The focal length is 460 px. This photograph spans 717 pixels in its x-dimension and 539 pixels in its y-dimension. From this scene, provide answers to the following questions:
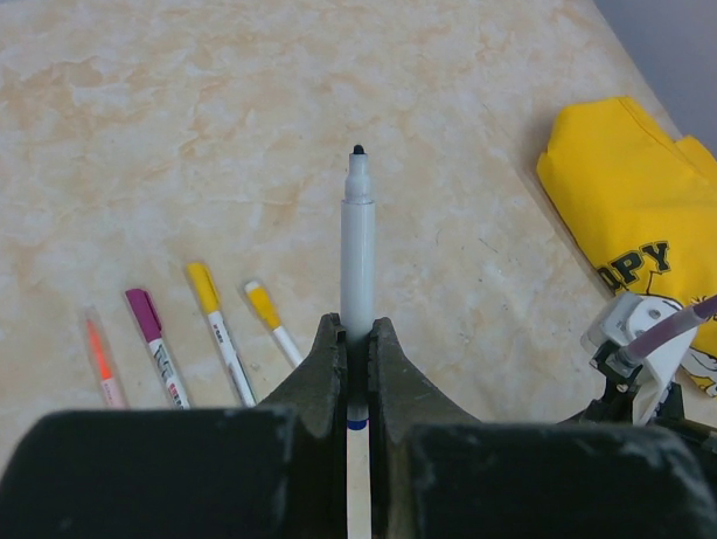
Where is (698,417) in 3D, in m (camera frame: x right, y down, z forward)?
(0.363, 0.158, 0.479)

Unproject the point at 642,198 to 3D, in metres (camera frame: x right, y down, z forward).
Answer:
(0.297, -0.074, 0.471)

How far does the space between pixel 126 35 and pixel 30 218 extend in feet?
0.60

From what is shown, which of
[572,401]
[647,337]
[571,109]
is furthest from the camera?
[571,109]

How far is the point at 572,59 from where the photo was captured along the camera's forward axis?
576 millimetres

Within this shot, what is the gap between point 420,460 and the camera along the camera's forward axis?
3.5 cm

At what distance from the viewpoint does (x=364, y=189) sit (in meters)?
0.12

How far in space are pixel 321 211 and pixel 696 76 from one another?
56.2cm

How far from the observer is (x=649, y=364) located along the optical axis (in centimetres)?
24.9

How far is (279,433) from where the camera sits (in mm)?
34

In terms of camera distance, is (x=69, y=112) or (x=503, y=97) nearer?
(x=69, y=112)

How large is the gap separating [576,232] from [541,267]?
5.6cm

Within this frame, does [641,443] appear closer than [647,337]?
Yes

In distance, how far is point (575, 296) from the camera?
47.3 centimetres

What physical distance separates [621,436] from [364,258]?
0.298 feet

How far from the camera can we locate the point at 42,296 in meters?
0.32

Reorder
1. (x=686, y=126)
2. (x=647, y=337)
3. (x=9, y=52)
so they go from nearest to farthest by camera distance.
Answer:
(x=647, y=337)
(x=9, y=52)
(x=686, y=126)

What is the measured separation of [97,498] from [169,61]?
1.480ft

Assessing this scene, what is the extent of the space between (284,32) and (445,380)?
0.37 m

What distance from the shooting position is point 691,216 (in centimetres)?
47.8

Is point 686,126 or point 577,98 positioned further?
point 686,126

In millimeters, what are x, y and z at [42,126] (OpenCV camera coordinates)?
(-249, -112, 356)

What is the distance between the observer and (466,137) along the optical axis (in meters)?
0.49
